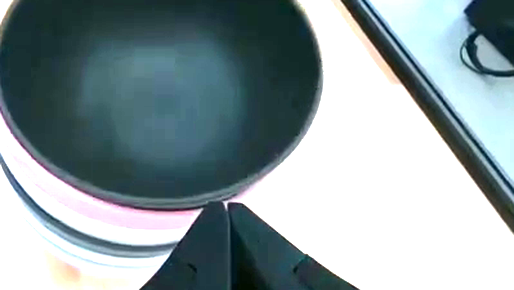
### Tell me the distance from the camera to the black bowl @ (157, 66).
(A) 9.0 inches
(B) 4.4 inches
A

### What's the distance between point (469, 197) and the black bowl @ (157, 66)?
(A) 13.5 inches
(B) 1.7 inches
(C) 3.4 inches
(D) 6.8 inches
A

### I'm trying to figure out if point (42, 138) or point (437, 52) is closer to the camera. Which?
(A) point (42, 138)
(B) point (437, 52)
A

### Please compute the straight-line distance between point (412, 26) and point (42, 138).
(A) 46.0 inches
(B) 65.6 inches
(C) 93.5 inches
C

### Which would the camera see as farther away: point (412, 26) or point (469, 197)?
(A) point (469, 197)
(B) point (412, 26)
B

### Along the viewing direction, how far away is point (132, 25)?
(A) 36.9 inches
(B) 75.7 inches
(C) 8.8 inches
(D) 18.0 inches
C

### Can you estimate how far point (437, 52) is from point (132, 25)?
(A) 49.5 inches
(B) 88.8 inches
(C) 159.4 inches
B

